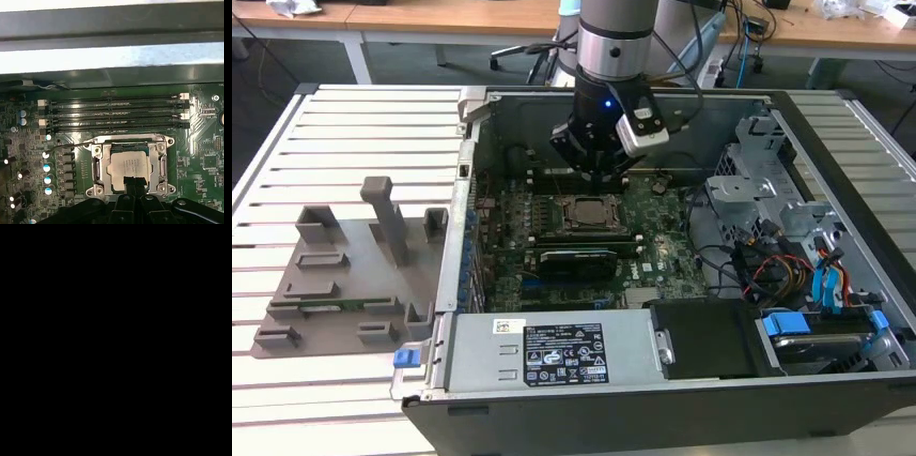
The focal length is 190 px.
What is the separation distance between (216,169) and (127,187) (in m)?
0.128

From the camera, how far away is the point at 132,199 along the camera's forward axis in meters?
0.111

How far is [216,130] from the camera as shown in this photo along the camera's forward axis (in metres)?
0.203

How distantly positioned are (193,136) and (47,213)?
0.638ft

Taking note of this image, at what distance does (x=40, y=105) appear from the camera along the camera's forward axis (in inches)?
7.76

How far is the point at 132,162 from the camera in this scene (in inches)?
7.96

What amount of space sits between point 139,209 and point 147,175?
94 mm

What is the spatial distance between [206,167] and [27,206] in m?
0.212

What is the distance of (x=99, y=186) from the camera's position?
0.209 m

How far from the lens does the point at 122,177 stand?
0.203 meters

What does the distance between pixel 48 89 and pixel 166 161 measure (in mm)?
156

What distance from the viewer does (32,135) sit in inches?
8.58

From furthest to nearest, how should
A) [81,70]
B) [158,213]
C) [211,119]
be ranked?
[211,119] → [158,213] → [81,70]

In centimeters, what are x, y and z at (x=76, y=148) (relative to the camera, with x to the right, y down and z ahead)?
(-4.1, 4.2, 21.5)

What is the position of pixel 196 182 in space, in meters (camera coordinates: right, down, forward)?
(0.098, 0.082, 0.207)

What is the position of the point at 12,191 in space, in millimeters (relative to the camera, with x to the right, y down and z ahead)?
(-117, 93, 221)

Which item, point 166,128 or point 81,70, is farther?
point 166,128

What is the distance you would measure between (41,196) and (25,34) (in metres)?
0.210

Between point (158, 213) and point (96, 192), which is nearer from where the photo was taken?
point (158, 213)

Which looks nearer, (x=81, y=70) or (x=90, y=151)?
(x=81, y=70)

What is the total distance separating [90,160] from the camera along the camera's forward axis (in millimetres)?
214

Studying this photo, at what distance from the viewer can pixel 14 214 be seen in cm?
21.6

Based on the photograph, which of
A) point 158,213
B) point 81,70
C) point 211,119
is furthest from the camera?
point 211,119
